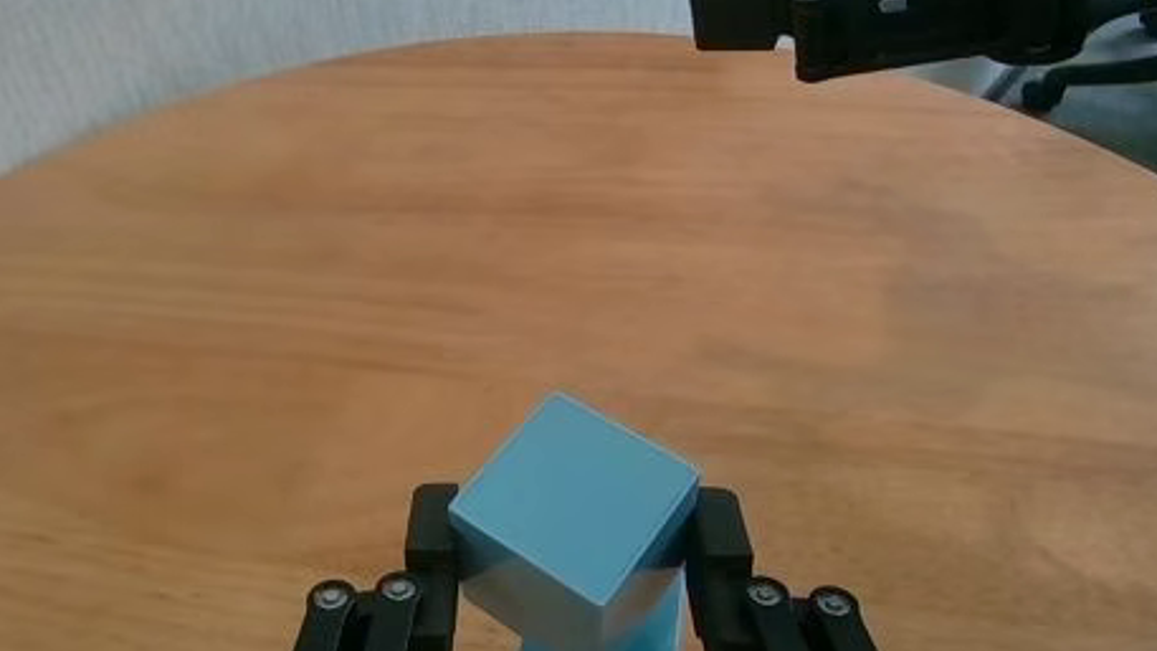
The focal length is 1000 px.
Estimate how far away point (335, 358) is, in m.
0.34
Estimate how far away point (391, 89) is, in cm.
46.9
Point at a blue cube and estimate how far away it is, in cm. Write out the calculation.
Pixel: (565, 525)
Opposite edges: (506, 625), (634, 433)
Apparent size = √((634 − 506)² + (625 − 433)²) = 231 px
Actual size ≈ 4.0 cm
Depth = focal length × actual size / apparent size = 1000 × 4.0 / 231 = 17.3 cm
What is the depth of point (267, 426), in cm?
31.8
